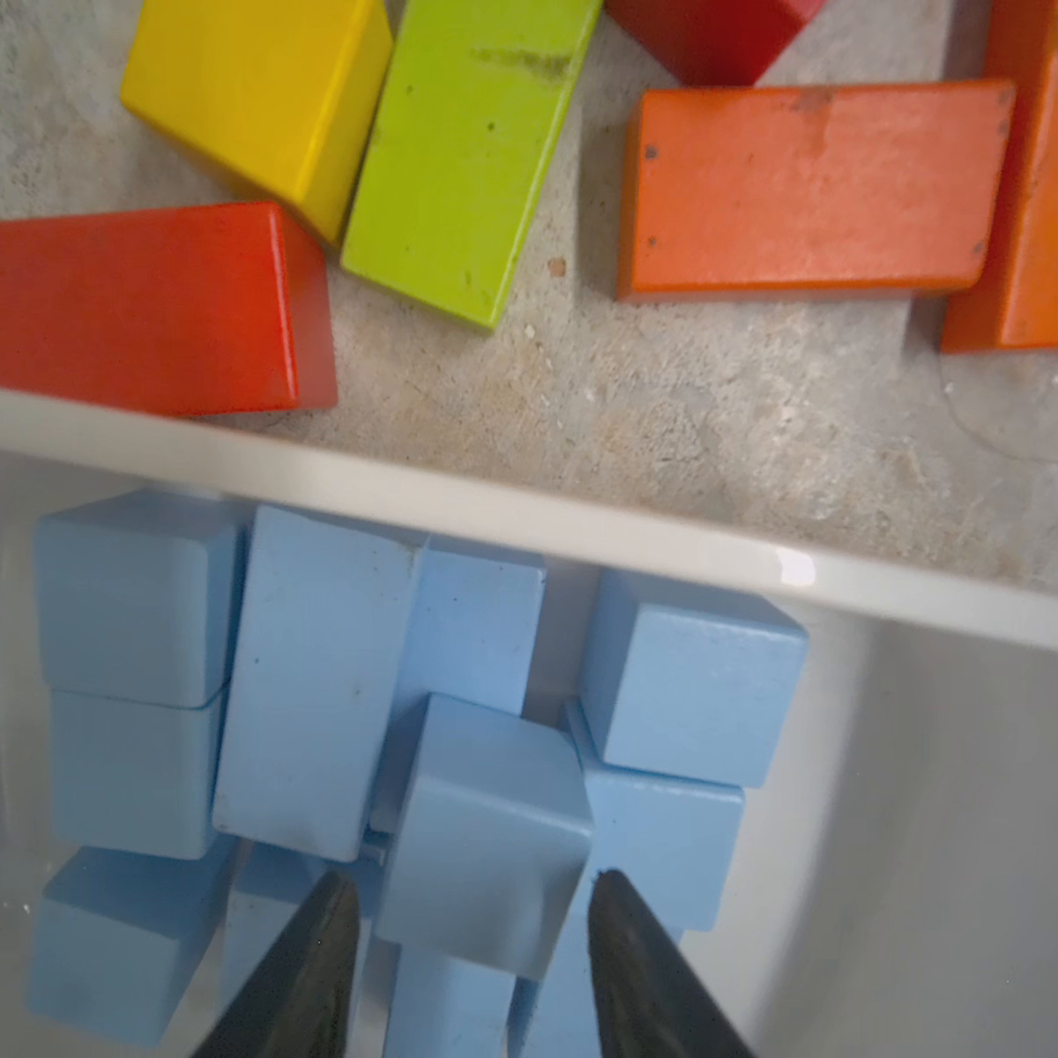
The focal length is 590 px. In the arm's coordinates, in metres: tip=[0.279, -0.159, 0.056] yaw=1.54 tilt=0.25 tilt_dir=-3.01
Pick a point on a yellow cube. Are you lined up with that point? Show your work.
Yellow cube: at (249, 78)
Where the gripper would land: (477, 875)
Offset right in the image ≈ -0.036 m
Offset up in the image ≈ 0.118 m
Image right, in the arm's axes = (cos(yaw), sin(yaw)) = (cos(1.54), sin(1.54)) = (0.031, 1.000)
Image up, in the arm's axes = (-sin(yaw), cos(yaw)) = (-1.000, 0.031)
Move = offset right × image right + offset up × image up = -0.036 × (0.031, 1.000) + 0.118 × (-1.000, 0.031) = (-0.119, -0.032) m
New position = tip + move = (0.279, -0.159) + (-0.119, -0.032) = (0.160, -0.191) m
Length of the move = √((-0.119)² + (-0.032)²) = 0.123 m
Lined up (within 0.02 m)? 0.123 ≥ 0.02, so no
